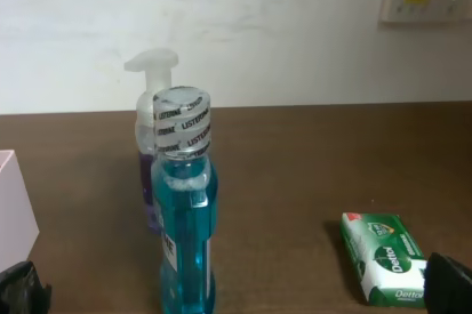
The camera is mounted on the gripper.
In standard pixel coordinates, does the teal mouthwash bottle near column 183, row 171 have a smaller x-coordinate than the green soap packet near column 389, row 260?
Answer: yes
If you crop this photo a little at a time from the top edge, which of the teal mouthwash bottle near column 183, row 171 or the green soap packet near column 389, row 260 gets cut off first?
Answer: the teal mouthwash bottle
Is the green soap packet near column 389, row 260 closer to the image's right edge than to its left edge?
Answer: yes
